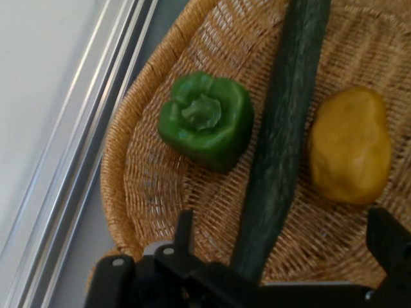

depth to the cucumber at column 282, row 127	296 mm
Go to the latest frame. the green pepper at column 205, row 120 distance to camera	299 mm
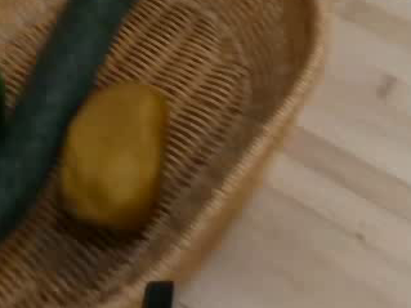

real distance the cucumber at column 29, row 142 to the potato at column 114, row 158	48 mm
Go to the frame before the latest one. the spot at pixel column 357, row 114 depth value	280 mm
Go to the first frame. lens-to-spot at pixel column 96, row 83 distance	501 mm
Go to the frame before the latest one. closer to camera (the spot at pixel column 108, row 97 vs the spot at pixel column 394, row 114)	The spot at pixel column 394, row 114
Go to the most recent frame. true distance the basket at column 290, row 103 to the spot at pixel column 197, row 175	86 mm
